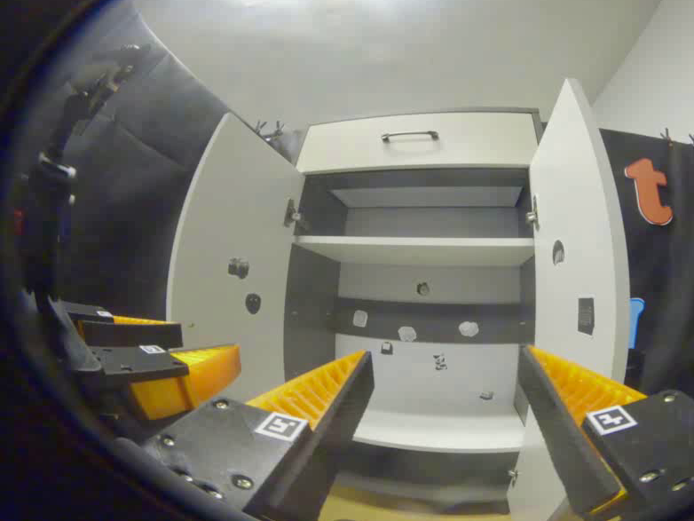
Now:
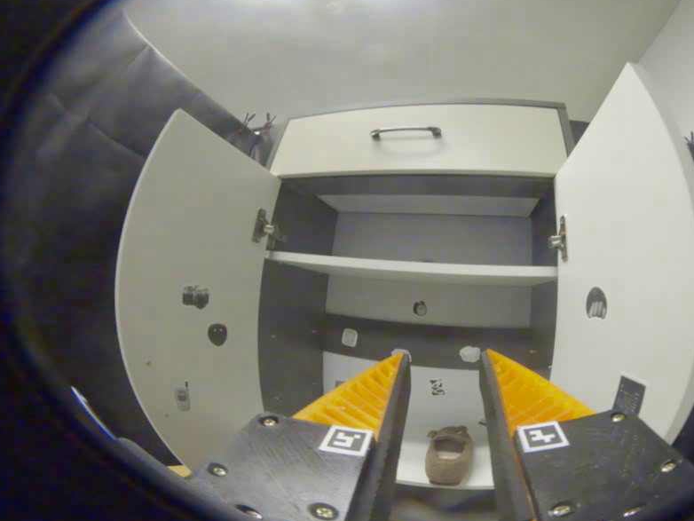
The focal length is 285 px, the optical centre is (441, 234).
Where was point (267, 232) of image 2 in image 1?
[295, 219]
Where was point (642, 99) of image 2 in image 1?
[574, 107]
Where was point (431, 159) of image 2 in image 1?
[430, 156]
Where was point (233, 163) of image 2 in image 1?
[269, 160]
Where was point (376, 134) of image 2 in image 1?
[386, 137]
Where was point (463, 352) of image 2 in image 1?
[462, 327]
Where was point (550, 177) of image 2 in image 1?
[526, 167]
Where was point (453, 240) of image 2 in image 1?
[450, 228]
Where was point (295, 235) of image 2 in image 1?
[315, 225]
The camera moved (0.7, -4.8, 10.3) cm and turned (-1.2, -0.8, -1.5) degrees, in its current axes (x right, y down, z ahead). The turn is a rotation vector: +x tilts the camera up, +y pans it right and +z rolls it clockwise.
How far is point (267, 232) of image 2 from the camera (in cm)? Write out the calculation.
Same point in image 1: (295, 219)
Lens distortion: too large to triangulate
Depth by eye ≈ 42.3 cm
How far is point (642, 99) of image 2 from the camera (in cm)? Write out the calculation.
Same point in image 1: (574, 107)
Lens distortion: too large to triangulate
Depth by eye ≈ 15.0 cm
